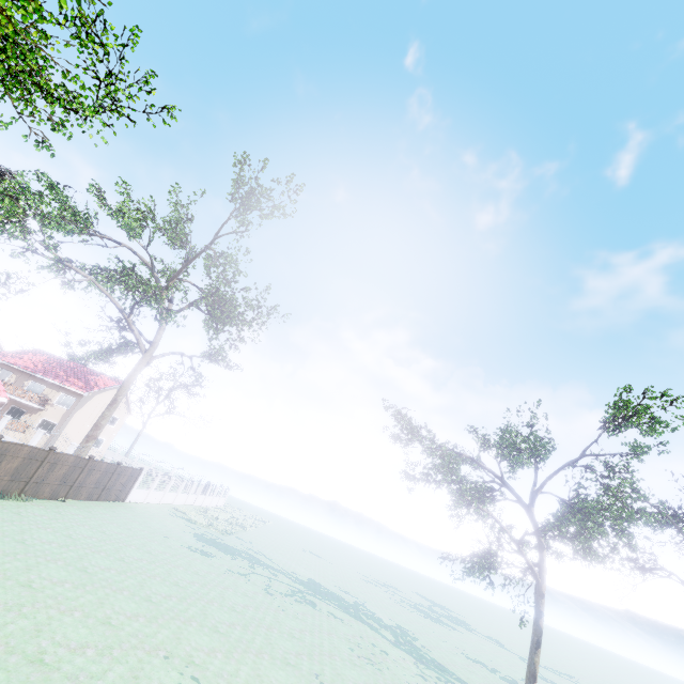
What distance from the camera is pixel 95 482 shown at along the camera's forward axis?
2170 cm

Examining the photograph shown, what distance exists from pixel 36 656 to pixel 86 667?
0.98m

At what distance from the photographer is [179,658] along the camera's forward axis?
29.4ft

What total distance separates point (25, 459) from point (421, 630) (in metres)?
26.7

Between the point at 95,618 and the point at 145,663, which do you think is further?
the point at 95,618

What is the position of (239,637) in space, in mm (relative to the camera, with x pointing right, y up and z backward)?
(-3437, -9950, -11516)

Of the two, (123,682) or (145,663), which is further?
(145,663)

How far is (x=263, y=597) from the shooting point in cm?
1652

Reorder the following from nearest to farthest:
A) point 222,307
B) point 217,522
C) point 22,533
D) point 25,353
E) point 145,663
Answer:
point 145,663 < point 22,533 < point 217,522 < point 222,307 < point 25,353

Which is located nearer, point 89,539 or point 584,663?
point 89,539

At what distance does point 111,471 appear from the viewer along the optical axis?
75.1 feet

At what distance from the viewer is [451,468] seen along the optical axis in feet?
52.8

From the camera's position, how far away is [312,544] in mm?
49781

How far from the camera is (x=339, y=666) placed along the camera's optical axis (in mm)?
12367

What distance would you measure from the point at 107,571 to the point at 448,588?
75599mm

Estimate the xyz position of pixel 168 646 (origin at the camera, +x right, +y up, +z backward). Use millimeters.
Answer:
(-4749, -8314, -9352)

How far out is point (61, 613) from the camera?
886 centimetres

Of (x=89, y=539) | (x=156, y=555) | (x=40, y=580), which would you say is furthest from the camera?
(x=156, y=555)

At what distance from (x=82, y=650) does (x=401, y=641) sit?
17.3 metres

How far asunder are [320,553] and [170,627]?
38082 mm

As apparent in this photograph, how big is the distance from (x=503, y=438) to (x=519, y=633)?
43.6m

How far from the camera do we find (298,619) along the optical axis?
51.0 feet

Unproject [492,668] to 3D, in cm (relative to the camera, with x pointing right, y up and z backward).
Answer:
(945, -2056, -2153)
